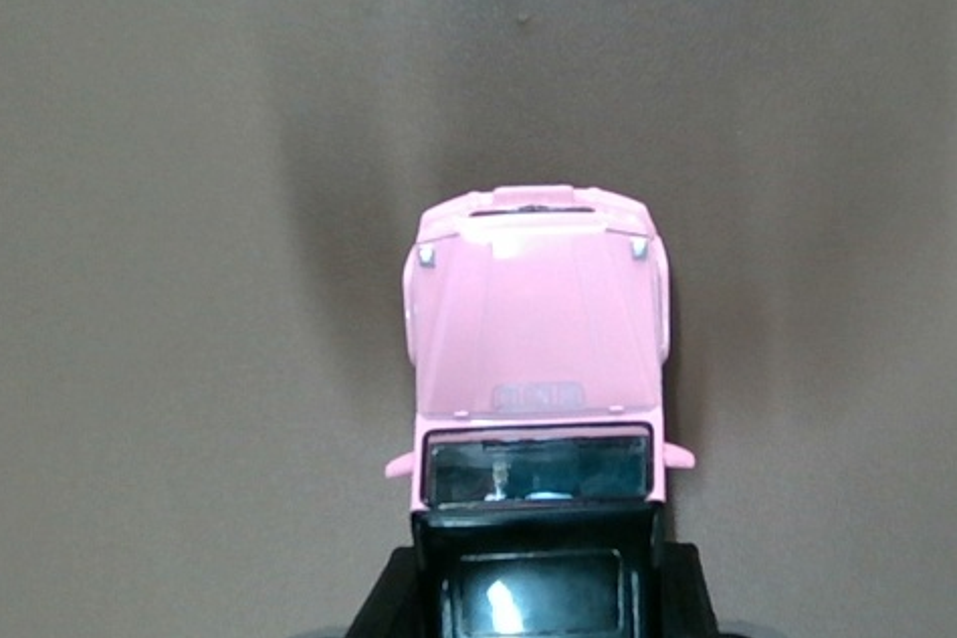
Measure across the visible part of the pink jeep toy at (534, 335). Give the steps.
Real span ≈ 5.7 cm
Endpoints: (528, 186), (541, 498)
Span in pixels = sqrt((541 - 528)^2 + (498 - 186)^2) = 312 px
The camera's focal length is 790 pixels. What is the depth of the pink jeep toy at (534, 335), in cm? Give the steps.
Depth = focal length * real span / span in pixels = 790 * 5.7 / 312 = 14.4 cm
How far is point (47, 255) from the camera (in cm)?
16.6
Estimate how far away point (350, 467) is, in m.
0.176
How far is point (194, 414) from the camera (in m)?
0.173
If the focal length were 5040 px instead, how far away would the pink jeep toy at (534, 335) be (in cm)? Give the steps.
Depth = focal length * real span / span in pixels = 5040 * 5.7 / 312 = 92.1 cm
